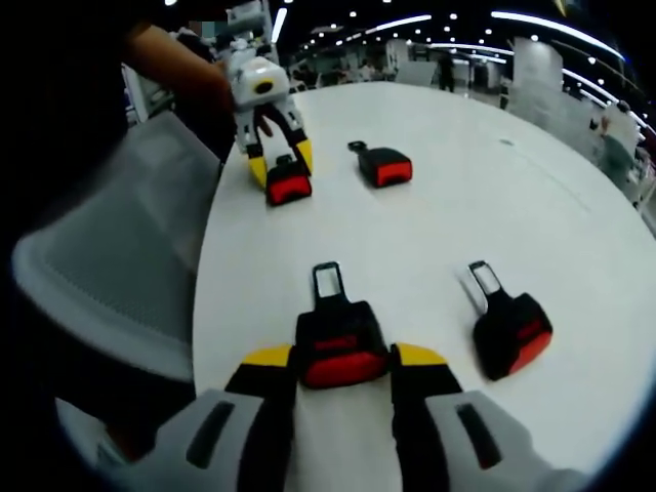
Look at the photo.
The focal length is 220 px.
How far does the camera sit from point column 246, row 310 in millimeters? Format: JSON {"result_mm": 158}
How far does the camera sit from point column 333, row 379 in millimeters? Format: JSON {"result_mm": 103}
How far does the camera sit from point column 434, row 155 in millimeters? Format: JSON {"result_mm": 296}
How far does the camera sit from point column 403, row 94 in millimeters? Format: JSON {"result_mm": 754}
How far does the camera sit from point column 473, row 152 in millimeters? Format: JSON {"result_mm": 303}
